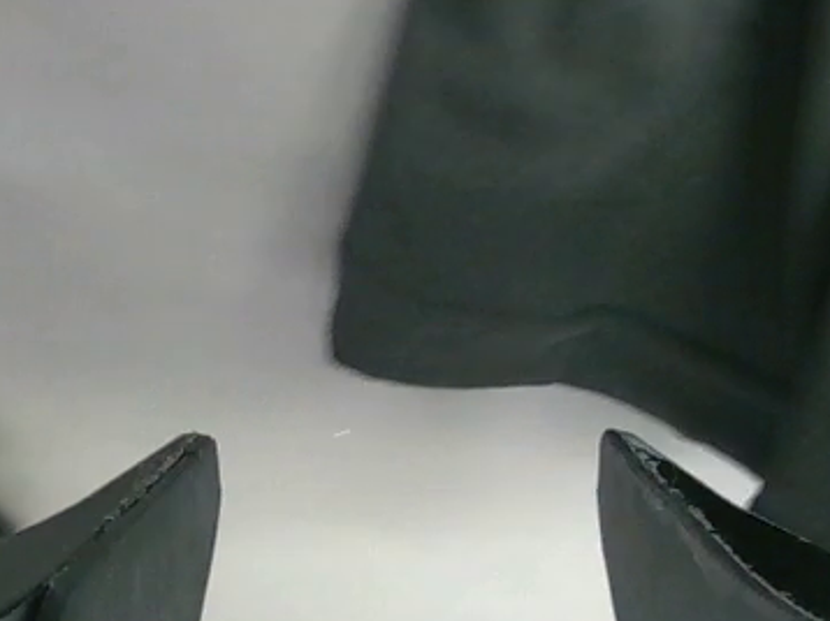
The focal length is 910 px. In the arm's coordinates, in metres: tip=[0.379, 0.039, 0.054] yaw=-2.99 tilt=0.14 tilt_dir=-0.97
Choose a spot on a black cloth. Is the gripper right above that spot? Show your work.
Black cloth: at (736, 133)
Where the gripper would land: (413, 366)
Error right in the picture ~ 0.051 m
Error up in the picture ~ 0.042 m
Picture right, in the arm's axes = (cos(yaw), sin(yaw)) = (cos(-2.99), sin(-2.99)) = (-0.989, -0.151)
Picture up, in the arm's axes = (-sin(yaw), cos(yaw)) = (0.151, -0.989)
Move = error right * picture right + error up * picture up = 0.051 * (-0.989, -0.151) + 0.042 * (0.151, -0.989) = (-0.044, -0.049) m
Goal = tip + move = (0.379, 0.039) + (-0.044, -0.049) = (0.335, -0.010) m
Length of the move = sqrt((-0.044)**2 + (-0.049)**2) = 0.066 m
Lined up (within 0.02 m)? 0.066 >= 0.02, so no
